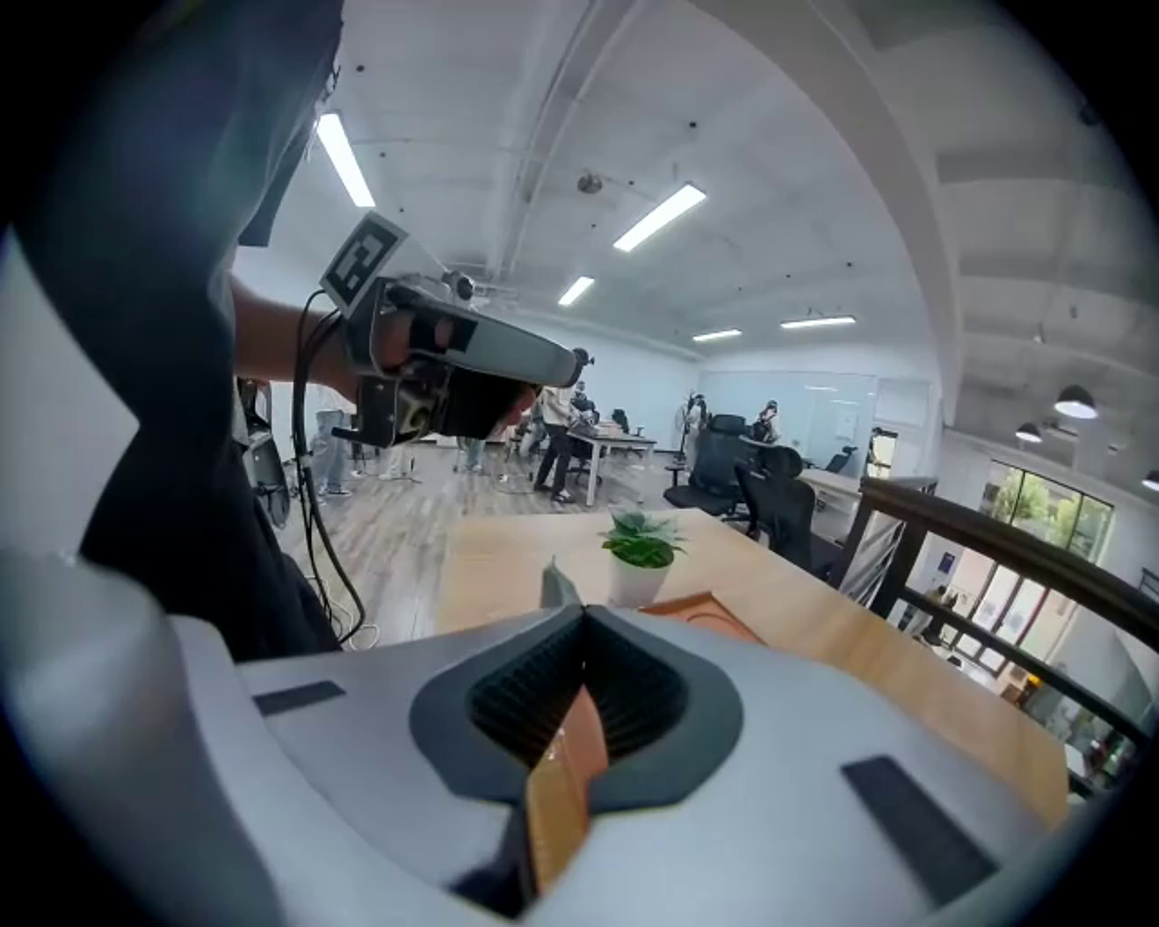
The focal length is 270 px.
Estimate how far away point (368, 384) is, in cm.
15.9
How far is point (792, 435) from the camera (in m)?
4.400
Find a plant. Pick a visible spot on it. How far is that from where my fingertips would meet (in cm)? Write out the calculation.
Where the fingertips would meet: pixel (568, 595), depth: about 10.7 cm
Plant: pixel (645, 542), depth: about 40.9 cm
Ahead = object depth - fingertip depth = 40.9 - 10.7 = 30.2 cm
Right of the fingertips: about 10.0 cm
Down from the fingertips: about 6.4 cm
Distance = sqrt(ahead^2 + right^2 + down^2) = sqrt(30.2^2 + 10.0^2 + 6.4^2) = 32.4 cm
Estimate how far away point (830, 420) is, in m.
3.864
